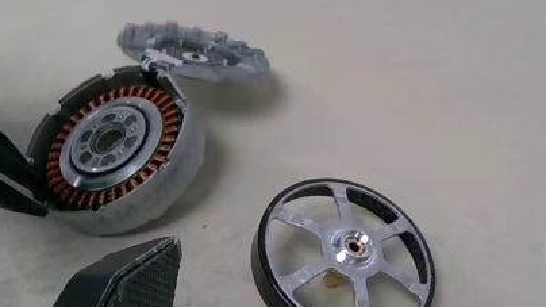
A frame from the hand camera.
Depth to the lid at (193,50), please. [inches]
Its depth is about 11.9 in.
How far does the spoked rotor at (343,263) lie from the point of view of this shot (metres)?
Approximately 0.248 m.
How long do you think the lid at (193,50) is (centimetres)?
About 8.9 cm.
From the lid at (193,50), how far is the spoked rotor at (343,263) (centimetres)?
About 14.9 cm.
